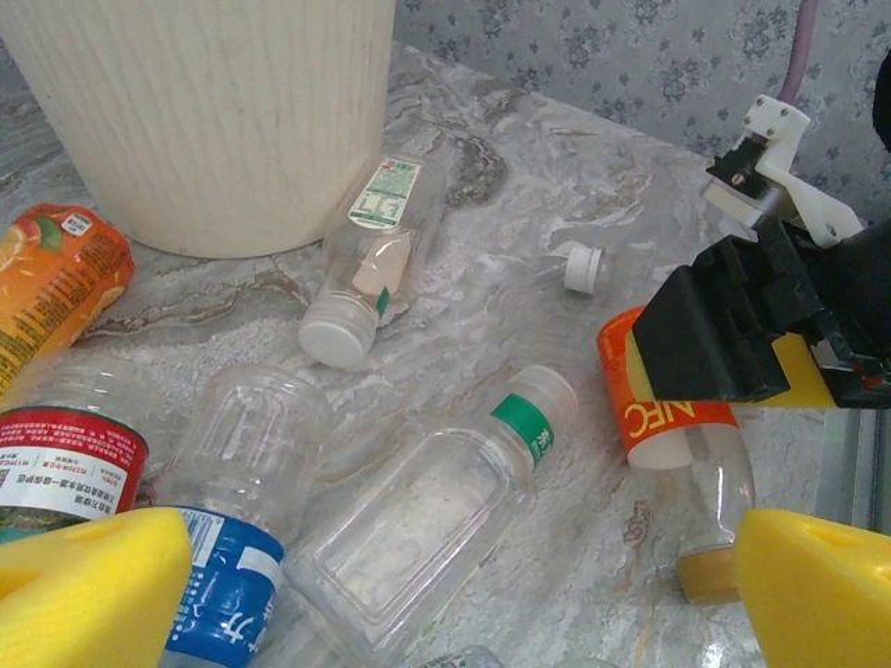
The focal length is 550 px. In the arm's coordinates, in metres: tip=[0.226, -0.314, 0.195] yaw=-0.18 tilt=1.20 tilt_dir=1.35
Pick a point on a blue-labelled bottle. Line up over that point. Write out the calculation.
Blue-labelled bottle: at (230, 571)
Going straight down, the gripper lands: below the image
Offset right in the image ≈ -0.071 m
Offset up in the image ≈ 0.033 m
Image right, in the arm's axes = (cos(yaw), sin(yaw)) = (cos(-0.18), sin(-0.18)) = (0.984, -0.179)
Image up, in the arm's axes = (-sin(yaw), cos(yaw)) = (0.179, 0.984)
Move = offset right · image right + offset up · image up = -0.071 · (0.984, -0.179) + 0.033 · (0.179, 0.984) = (-0.064, 0.045) m
Goal = tip + move = (0.226, -0.314) + (-0.064, 0.045) = (0.162, -0.269) m
Distance to move = √((-0.064)² + 0.045²) = 0.078 m
Lined up to begin with (within 0.02 m)? 0.078 ≥ 0.02, so no
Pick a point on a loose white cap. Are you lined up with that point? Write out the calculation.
Loose white cap: at (582, 266)
Going straight down, the gripper lands: below the image
Offset right in the image ≈ 0.097 m
Offset up in the image ≈ 0.248 m
Image right, in the arm's axes = (cos(yaw), sin(yaw)) = (cos(-0.18), sin(-0.18)) = (0.984, -0.179)
Image up, in the arm's axes = (-sin(yaw), cos(yaw)) = (0.179, 0.984)
Move = offset right · image right + offset up · image up = 0.097 · (0.984, -0.179) + 0.248 · (0.179, 0.984) = (0.140, 0.227) m
Goal = tip + move = (0.226, -0.314) + (0.140, 0.227) = (0.366, -0.087) m
Distance to move = √(0.140² + 0.227²) = 0.267 m
Lined up (within 0.02 m)? 0.267 ≥ 0.02, so no
